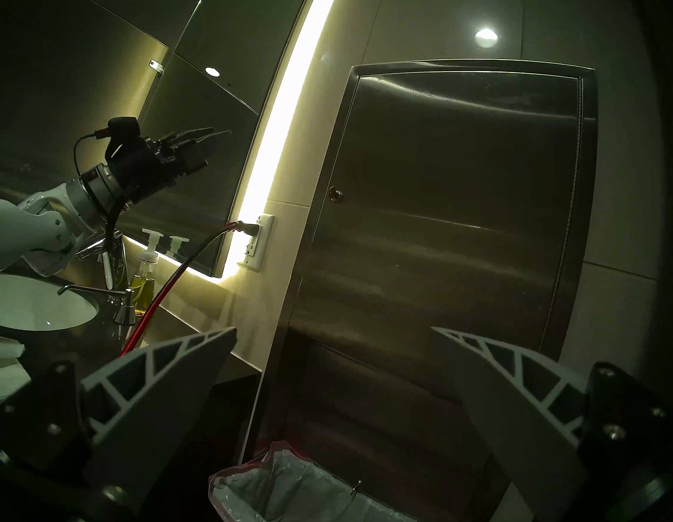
The spot at x=379, y=147 has a depth from the camera of 48.8 cm.
Comparing the spot at x=542, y=154 and the spot at x=242, y=303, the more distant object is the spot at x=242, y=303.
The depth of the spot at x=318, y=269 is 51.3 cm.
The distance from the camera to the spot at x=247, y=417 exceeds that to the spot at x=519, y=412 by 47.2 cm.
From the look of it, the spot at x=509, y=485 is 35.1 cm from the camera.
